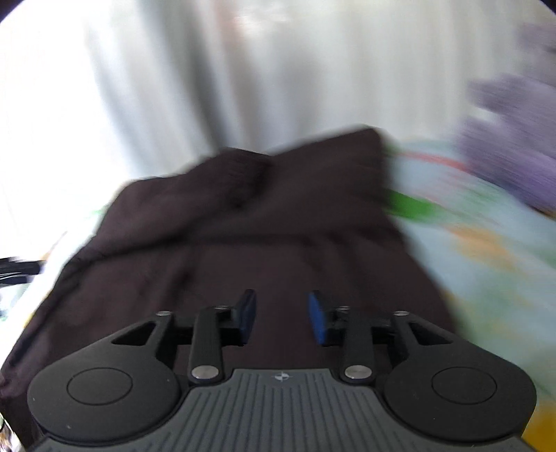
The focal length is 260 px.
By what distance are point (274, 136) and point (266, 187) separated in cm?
26.6

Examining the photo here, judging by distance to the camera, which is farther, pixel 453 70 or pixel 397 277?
pixel 453 70

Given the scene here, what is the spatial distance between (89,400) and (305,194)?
1.032 ft

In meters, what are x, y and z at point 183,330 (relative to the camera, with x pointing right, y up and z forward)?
(-0.036, -0.031, 0.086)

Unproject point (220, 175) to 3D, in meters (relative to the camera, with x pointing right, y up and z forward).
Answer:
(-0.094, 0.105, 0.376)

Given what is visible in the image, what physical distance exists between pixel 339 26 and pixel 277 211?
451mm

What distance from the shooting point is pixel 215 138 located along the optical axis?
552mm

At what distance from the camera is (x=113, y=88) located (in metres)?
0.467

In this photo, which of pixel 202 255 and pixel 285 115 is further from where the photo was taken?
pixel 285 115

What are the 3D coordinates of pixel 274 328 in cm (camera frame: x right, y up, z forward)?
(-0.7, -6.6, 19.6)

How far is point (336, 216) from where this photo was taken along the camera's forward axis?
0.286 meters

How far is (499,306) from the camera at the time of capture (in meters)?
0.158

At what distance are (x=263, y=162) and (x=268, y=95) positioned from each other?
0.240 metres

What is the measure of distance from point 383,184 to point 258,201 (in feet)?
0.561

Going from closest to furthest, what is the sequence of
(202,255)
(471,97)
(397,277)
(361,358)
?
(361,358) → (397,277) → (202,255) → (471,97)

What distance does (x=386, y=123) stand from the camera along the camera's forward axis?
1.751 feet

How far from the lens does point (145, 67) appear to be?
432 millimetres

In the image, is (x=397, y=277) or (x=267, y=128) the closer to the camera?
(x=397, y=277)

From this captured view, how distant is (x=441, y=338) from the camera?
2.67 inches

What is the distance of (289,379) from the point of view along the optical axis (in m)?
0.056

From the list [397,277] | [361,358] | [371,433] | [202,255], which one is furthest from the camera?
[202,255]

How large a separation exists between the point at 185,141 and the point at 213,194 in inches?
11.72

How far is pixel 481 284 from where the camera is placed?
184 mm
